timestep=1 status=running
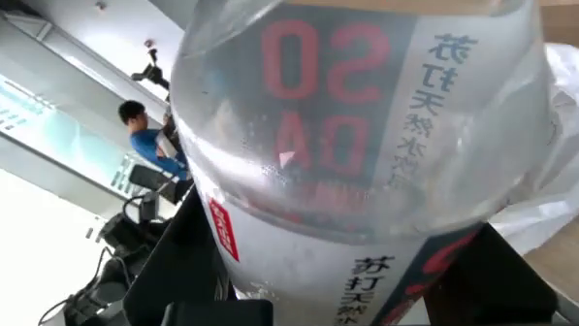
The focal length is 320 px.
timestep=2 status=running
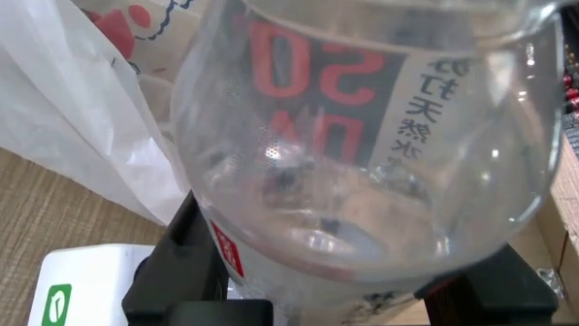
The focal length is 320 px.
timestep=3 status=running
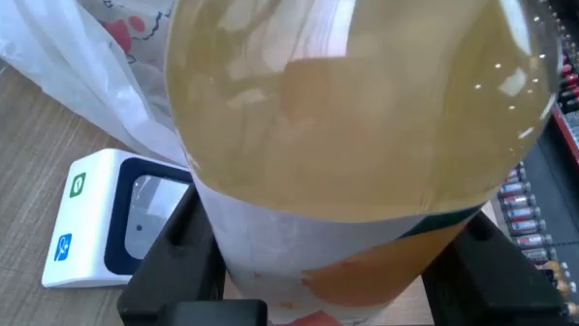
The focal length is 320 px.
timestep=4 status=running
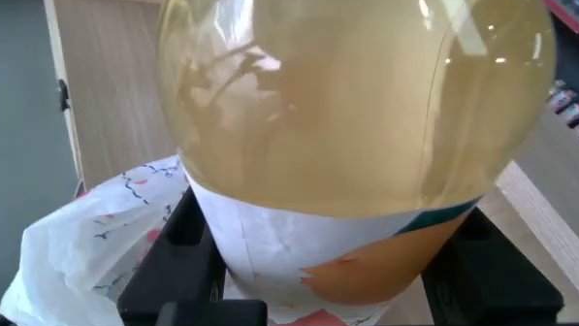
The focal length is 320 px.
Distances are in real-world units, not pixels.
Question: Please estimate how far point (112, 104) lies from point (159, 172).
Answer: ~228 millimeters

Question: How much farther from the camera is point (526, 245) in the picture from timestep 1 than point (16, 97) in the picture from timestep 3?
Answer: 198 millimeters

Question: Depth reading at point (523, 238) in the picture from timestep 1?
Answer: ~429 millimeters

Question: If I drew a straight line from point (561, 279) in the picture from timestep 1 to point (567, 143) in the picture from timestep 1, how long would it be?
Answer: ~185 millimeters

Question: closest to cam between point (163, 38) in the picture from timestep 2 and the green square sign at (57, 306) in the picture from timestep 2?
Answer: The green square sign at (57, 306) in the picture from timestep 2

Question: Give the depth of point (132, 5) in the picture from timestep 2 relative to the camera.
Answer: ~197 millimeters

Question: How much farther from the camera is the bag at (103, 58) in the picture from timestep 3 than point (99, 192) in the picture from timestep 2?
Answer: 51 millimeters

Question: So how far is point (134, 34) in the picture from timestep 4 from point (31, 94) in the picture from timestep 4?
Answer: ~889 millimeters

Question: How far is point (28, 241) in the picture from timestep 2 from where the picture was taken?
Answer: ~150 millimeters

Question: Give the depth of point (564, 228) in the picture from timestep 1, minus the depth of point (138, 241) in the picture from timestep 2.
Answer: 239 millimeters

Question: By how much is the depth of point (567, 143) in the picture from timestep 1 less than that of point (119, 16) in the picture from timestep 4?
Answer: 110 millimeters

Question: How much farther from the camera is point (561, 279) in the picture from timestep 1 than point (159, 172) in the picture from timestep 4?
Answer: 120 millimeters

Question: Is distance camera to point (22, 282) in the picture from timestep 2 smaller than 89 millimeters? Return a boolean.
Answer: False

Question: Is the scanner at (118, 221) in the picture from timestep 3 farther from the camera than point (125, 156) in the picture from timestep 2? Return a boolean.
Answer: True

